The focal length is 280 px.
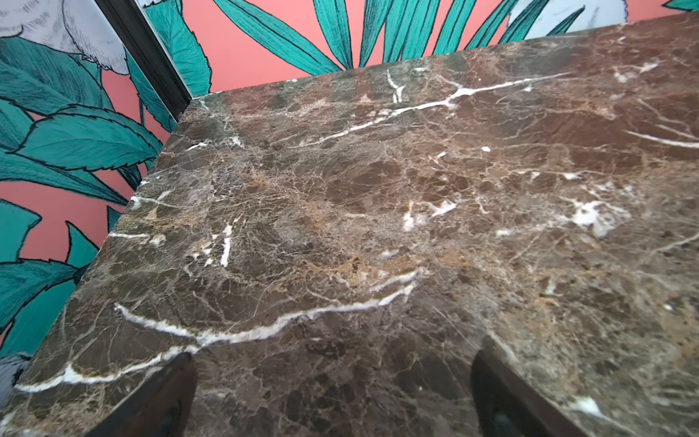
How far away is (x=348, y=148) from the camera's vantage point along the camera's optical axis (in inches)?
10.87

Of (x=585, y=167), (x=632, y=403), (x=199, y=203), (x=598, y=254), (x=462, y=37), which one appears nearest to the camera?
(x=632, y=403)

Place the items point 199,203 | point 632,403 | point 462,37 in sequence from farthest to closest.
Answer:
point 462,37 → point 199,203 → point 632,403

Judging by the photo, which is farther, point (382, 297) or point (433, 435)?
point (382, 297)

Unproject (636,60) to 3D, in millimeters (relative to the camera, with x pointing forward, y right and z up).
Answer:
(287, 280, 145)

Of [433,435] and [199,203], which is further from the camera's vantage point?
[199,203]

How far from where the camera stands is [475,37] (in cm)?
37.3

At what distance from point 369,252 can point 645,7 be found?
1.497 ft

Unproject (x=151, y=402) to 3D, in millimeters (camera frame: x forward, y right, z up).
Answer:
(70, -51, -44)

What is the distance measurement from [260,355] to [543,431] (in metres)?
0.151

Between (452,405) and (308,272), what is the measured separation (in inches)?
4.40

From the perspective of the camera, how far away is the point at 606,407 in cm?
14.3

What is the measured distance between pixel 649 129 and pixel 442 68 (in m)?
0.189

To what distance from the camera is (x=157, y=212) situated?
26.3cm

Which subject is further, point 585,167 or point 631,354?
point 585,167

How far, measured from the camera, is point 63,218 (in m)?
0.267

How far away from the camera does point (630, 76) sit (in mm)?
274

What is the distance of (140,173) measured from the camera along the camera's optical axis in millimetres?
364

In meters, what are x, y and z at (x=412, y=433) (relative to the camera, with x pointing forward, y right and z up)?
(0.146, 0.031, -0.100)

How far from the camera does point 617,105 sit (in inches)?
10.04

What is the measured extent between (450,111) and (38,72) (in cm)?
40.9

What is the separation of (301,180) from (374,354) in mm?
154

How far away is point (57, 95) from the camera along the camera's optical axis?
0.264m
